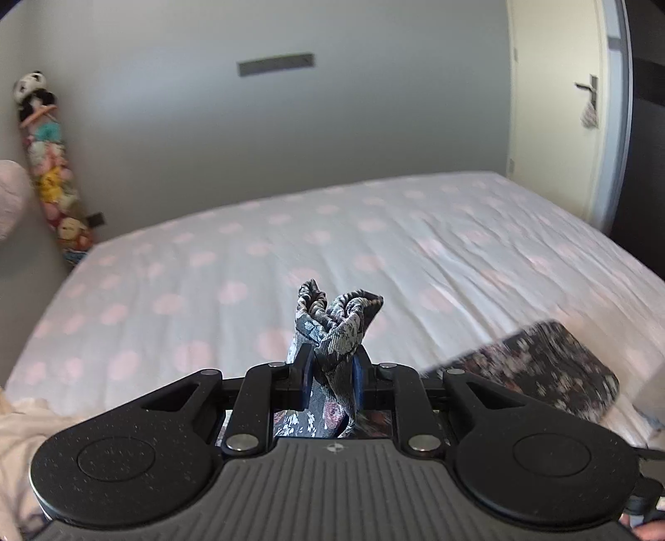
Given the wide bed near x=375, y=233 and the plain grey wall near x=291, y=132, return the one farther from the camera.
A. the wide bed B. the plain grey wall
B.
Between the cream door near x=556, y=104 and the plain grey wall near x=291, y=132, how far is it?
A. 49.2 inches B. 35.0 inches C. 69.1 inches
C.
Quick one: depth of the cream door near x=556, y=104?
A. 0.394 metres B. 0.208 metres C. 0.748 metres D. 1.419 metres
D.
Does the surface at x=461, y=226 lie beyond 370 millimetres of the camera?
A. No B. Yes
B.
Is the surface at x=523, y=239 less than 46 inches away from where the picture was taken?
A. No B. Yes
B.
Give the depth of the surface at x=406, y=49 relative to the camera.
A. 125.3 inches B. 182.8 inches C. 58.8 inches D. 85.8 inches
C.
